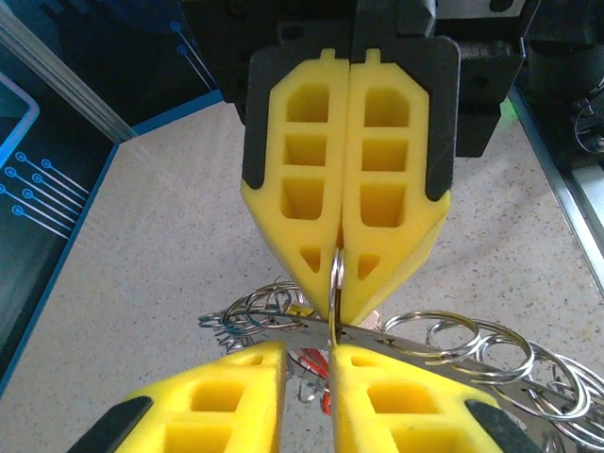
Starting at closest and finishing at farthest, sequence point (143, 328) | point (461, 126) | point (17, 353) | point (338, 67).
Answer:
point (338, 67) < point (461, 126) < point (143, 328) < point (17, 353)

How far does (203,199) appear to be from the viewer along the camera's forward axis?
54.7cm

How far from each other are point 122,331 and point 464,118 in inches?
18.85

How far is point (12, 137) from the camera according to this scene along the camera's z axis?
24.92 inches

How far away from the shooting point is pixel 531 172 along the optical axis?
13.49 inches

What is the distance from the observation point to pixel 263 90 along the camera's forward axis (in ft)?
0.305

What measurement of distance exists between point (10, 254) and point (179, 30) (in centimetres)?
47.5

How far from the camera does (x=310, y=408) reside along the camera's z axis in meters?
0.314

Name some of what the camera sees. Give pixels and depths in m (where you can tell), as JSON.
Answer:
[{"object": "table", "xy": [171, 245], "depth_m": 0.520}, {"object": "thin ring", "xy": [335, 274]}, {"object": "keyring", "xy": [396, 320]}]

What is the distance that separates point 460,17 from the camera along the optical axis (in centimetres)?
10.5

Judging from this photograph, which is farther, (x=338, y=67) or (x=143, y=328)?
(x=143, y=328)

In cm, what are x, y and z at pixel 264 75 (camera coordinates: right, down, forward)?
(-0.9, -3.8, 9.3)

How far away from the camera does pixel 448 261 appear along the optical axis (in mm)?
331

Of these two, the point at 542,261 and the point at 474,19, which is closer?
the point at 474,19

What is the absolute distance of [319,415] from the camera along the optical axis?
307 millimetres

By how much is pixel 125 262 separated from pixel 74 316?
0.342 ft

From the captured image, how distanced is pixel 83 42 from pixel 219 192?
0.435m

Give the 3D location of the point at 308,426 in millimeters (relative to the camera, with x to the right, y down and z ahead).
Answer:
(5, 168, 307)
